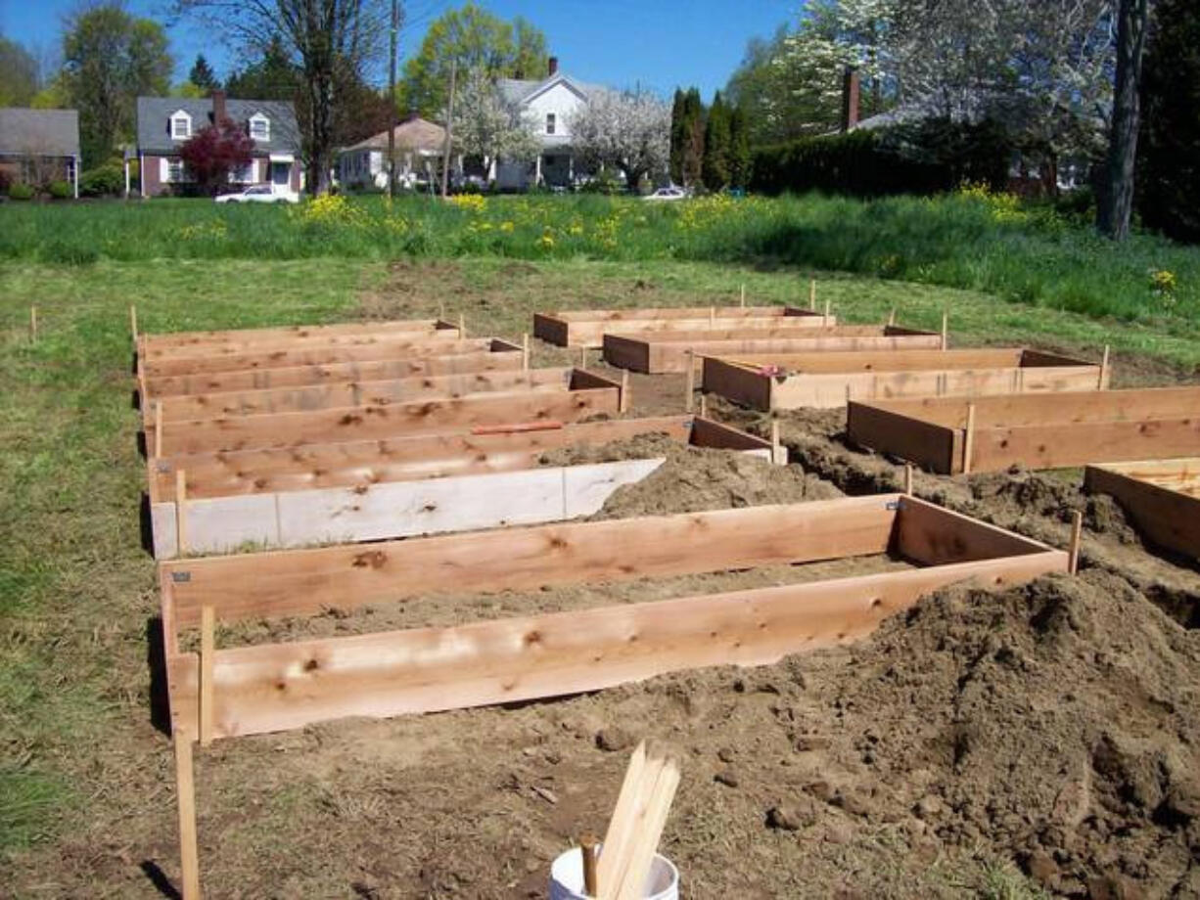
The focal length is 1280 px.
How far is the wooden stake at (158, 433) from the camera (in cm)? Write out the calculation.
Endpoints: (158, 400), (158, 458)
True size ≈ 33.6 cm
Apparent size = 458 - 400 = 58 px
Depth = focal length · true size / apparent size = 1280 · 33.6 / 58 = 741.5 cm
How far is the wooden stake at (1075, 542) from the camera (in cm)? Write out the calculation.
Endpoints: (1077, 510), (1071, 575)
True size ≈ 26.7 cm
Apparent size = √((1077 - 1071)² + (575 - 510)²) = 65 px
Depth = focal length · true size / apparent size = 1280 · 26.7 / 65 = 525.8 cm
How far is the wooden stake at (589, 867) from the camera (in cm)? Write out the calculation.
Endpoints: (589, 837), (589, 897)
True size ≈ 11.7 cm
Apparent size = 897 - 837 = 60 px
Depth = focal length · true size / apparent size = 1280 · 11.7 / 60 = 249.6 cm
